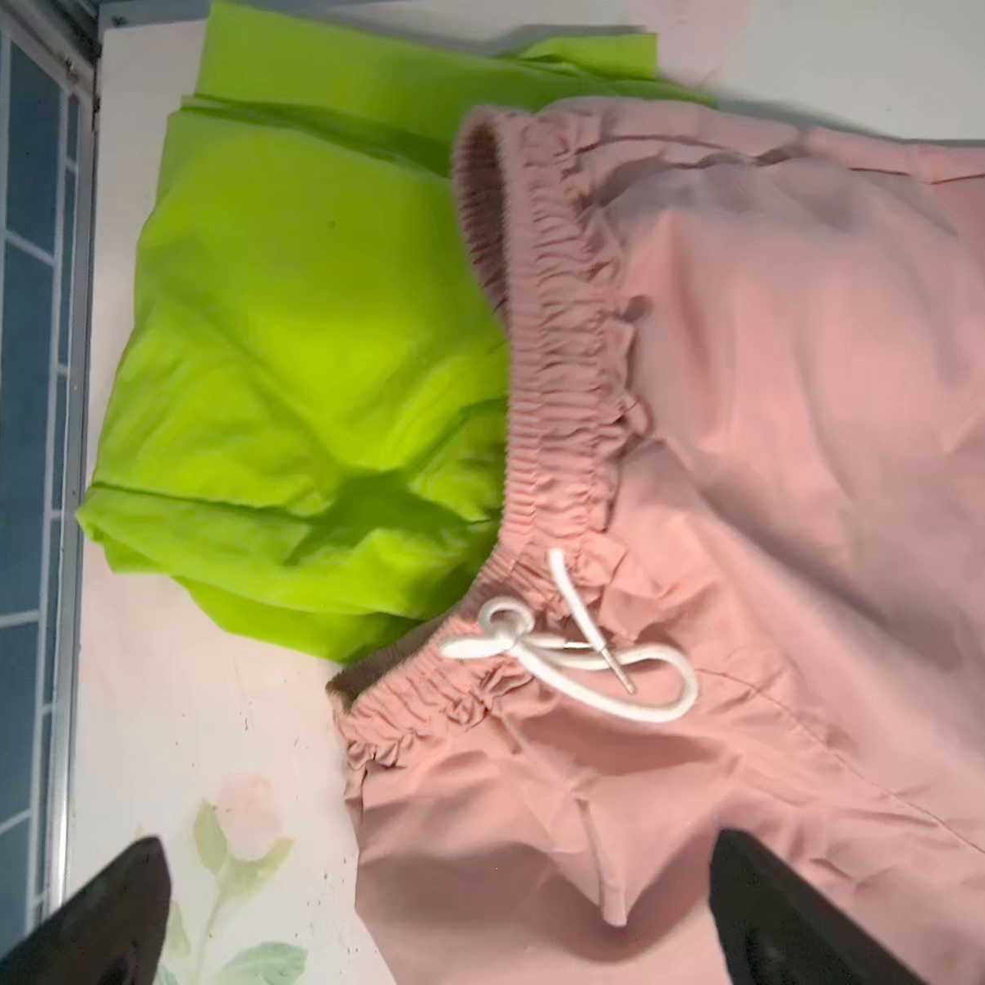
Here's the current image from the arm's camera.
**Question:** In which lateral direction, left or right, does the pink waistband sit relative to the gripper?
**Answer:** Right.

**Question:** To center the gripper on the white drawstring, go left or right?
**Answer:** Right.

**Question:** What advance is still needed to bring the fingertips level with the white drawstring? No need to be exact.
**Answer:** 107 mm.

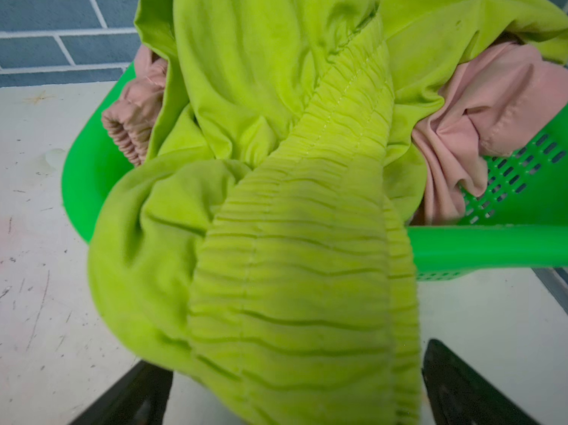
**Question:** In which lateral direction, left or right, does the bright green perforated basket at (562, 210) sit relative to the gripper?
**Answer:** Right.

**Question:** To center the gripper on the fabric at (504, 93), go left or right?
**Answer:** Right.

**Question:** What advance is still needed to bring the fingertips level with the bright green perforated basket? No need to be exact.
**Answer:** 59 mm.

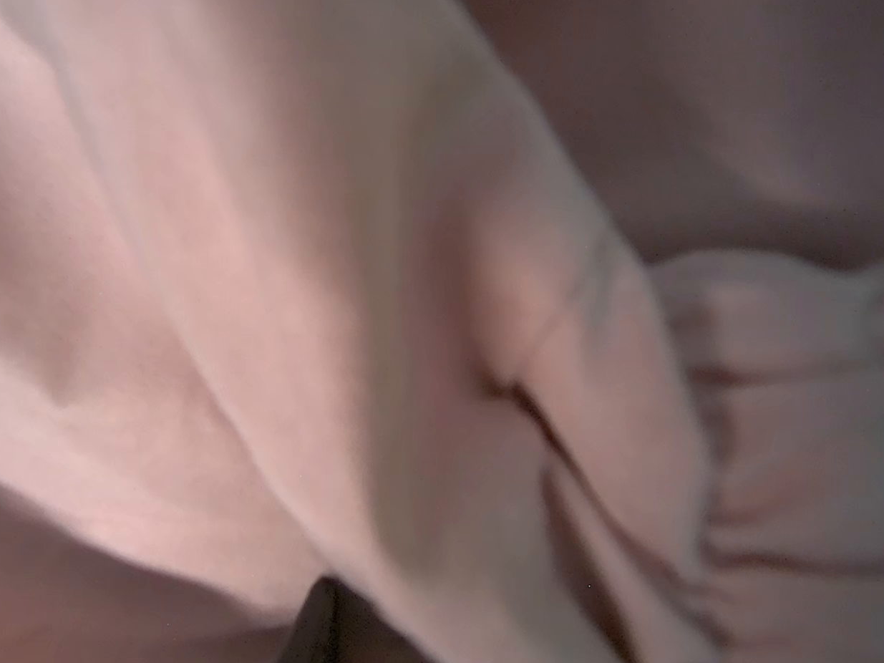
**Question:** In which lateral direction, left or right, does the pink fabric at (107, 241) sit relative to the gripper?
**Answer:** Left.

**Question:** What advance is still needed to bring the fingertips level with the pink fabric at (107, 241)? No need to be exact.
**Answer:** 16 mm.

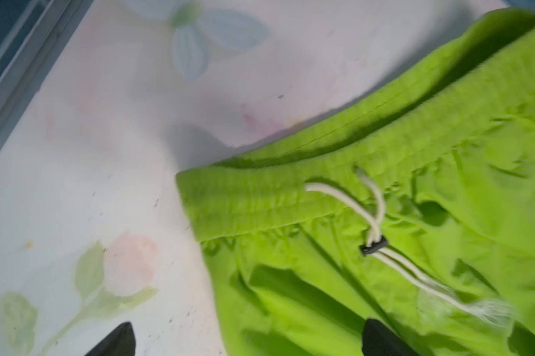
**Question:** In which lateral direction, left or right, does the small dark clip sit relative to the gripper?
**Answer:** Right.

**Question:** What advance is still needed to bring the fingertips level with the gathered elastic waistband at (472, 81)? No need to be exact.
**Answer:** 159 mm.

